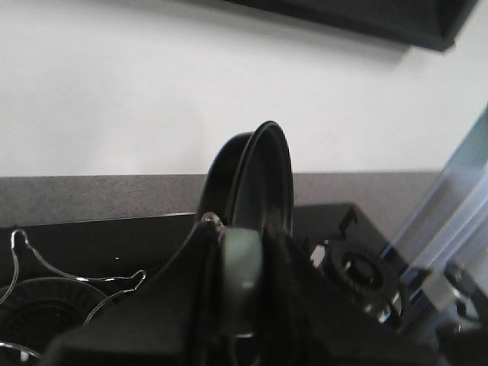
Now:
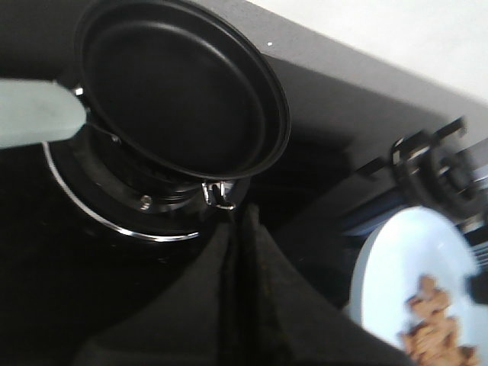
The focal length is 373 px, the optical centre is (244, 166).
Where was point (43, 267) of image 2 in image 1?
out of view
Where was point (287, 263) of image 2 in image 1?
on the gripper
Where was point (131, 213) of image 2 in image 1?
out of view
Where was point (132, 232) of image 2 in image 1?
out of view
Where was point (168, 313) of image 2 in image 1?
on the gripper
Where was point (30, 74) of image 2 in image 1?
out of view
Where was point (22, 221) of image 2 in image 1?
out of view
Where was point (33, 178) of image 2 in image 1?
out of view
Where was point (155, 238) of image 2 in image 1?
out of view
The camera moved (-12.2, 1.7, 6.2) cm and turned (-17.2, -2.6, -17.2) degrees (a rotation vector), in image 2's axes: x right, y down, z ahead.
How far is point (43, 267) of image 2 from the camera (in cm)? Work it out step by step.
In image 1: out of view, so can't triangulate
Depth by eye: about 24.4 cm
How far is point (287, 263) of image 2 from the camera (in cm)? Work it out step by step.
In image 1: it moves with the camera, so can't triangulate
Depth by eye: about 9.2 cm
